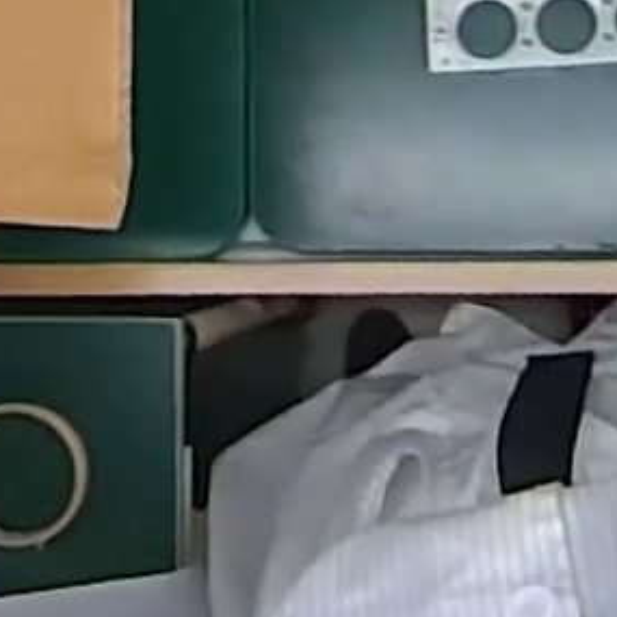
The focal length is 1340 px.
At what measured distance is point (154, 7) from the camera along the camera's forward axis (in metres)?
0.795

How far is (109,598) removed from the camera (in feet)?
2.728

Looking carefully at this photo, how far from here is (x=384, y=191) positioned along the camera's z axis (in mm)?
775

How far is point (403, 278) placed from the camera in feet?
3.159

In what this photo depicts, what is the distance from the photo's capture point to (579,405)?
0.591 m

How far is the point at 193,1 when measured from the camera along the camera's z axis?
785mm

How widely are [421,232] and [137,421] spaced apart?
0.212m

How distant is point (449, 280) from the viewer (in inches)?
38.40

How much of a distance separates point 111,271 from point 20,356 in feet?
0.464

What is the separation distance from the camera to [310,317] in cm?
147.2

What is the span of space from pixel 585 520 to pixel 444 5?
0.348 m

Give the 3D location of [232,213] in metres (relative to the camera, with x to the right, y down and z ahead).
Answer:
(-0.045, -0.057, 0.790)

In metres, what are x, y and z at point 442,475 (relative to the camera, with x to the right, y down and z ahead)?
(0.057, 0.070, 0.583)

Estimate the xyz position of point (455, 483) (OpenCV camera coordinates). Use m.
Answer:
(0.062, 0.073, 0.575)

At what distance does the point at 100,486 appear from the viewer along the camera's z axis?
82.9 centimetres
